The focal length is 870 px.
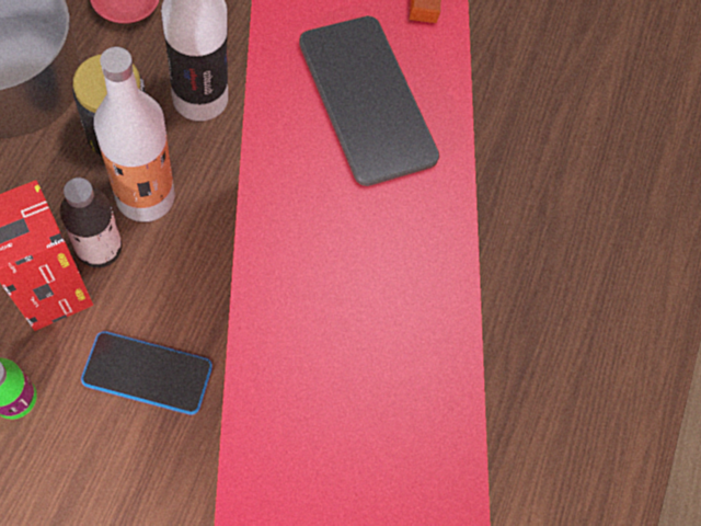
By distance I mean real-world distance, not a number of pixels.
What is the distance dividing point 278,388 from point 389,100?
9.62 inches

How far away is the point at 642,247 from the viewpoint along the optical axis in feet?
3.901

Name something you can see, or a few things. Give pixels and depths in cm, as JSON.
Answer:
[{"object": "box", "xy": [30, 254], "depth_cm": 87.1}, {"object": "phone", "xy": [147, 373], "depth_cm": 103.4}, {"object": "bottle", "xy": [90, 224], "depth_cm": 97.6}]

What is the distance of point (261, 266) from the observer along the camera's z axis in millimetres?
629

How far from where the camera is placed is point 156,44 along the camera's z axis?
3.988 ft

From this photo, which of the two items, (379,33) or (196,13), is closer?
(379,33)

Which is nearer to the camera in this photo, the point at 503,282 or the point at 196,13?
the point at 196,13

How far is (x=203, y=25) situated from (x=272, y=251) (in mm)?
466

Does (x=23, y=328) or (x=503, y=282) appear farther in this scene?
(x=503, y=282)

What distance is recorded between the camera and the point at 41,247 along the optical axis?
34.48 inches

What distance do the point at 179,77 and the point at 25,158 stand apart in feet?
0.764

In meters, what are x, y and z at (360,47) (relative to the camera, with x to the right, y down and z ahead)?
(0.008, -0.173, 0.701)

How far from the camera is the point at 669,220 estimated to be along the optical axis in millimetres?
1210

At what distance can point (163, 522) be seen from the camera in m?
0.982

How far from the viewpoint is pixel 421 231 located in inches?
25.81

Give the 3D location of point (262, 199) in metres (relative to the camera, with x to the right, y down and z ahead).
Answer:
(-0.066, -0.047, 0.649)

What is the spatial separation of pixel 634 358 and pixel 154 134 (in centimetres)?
65.9

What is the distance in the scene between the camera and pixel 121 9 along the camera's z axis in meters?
1.225
